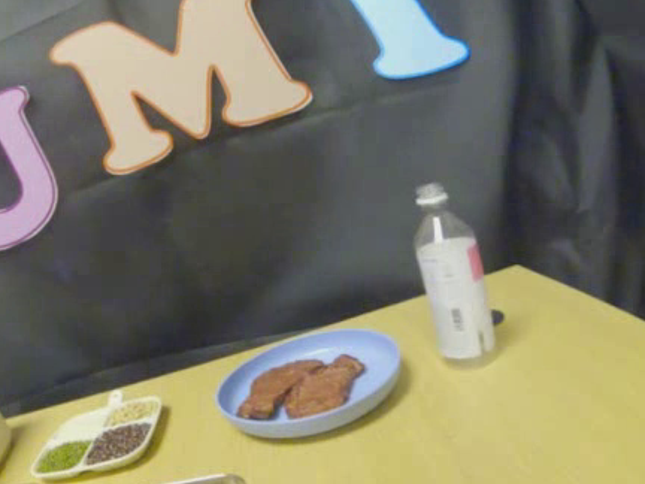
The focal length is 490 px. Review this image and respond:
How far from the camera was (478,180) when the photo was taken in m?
0.799

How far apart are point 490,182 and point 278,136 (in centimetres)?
36.0

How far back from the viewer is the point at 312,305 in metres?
0.829

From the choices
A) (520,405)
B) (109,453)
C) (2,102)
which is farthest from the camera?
(2,102)

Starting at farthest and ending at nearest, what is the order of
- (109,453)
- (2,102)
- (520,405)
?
(2,102) → (109,453) → (520,405)

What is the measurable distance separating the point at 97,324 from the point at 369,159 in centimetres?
58.8

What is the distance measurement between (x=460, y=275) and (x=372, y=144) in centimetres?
41.1

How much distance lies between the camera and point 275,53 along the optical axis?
2.637 feet

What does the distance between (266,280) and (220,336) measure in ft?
0.476

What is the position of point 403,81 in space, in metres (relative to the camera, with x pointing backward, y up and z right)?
(-0.804, 0.322, 0.152)

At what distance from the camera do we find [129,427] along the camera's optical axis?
19.25 inches

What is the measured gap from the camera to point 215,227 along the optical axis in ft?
2.686

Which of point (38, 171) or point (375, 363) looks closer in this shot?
point (375, 363)

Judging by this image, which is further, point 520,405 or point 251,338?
point 251,338

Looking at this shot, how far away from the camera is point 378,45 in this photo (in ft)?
2.619

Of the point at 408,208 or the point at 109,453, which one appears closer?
the point at 109,453

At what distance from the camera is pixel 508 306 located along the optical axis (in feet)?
1.913

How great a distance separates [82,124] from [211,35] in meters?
0.293

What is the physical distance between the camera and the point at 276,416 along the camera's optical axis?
0.459m

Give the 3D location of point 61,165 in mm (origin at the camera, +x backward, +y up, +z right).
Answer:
(-784, 181, -447)

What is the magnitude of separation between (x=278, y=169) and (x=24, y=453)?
0.642 m

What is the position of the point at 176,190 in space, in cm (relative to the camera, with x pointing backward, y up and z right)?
(-80.8, 10.7, -24.0)

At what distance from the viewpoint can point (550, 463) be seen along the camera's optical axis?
0.959 ft
